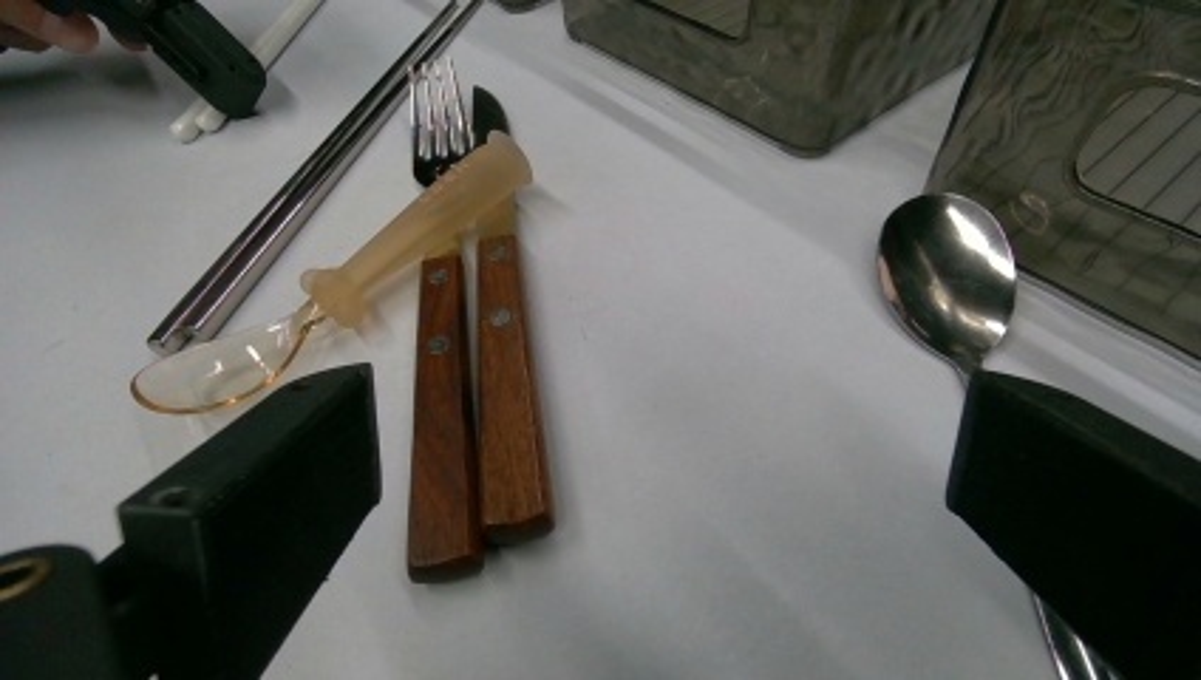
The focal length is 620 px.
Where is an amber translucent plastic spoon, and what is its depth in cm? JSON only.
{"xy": [352, 279], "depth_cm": 18.2}
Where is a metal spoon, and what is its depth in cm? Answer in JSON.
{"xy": [947, 267], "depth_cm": 16.7}
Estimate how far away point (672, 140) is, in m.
0.23
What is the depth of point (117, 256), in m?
0.22
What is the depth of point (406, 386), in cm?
17.0
